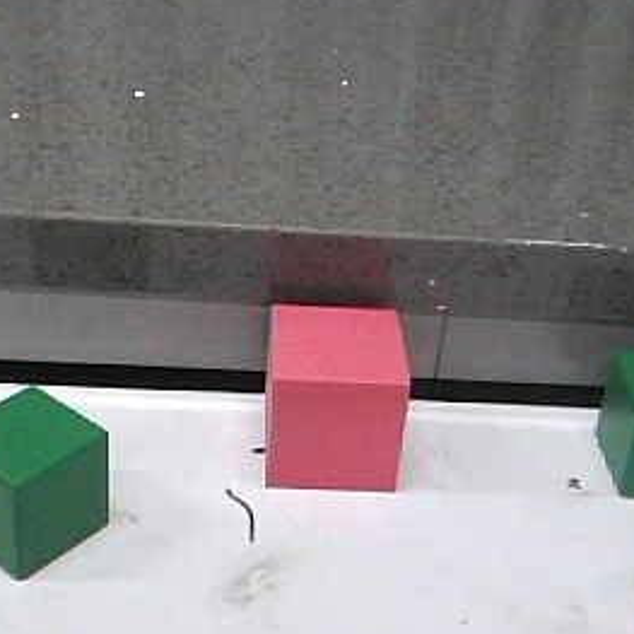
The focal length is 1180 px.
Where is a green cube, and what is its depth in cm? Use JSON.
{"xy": [25, 466], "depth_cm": 45.5}
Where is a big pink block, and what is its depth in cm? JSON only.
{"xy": [336, 389], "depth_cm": 50.0}
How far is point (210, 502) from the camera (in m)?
0.517
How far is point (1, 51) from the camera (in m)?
0.705
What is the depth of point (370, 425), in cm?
51.0
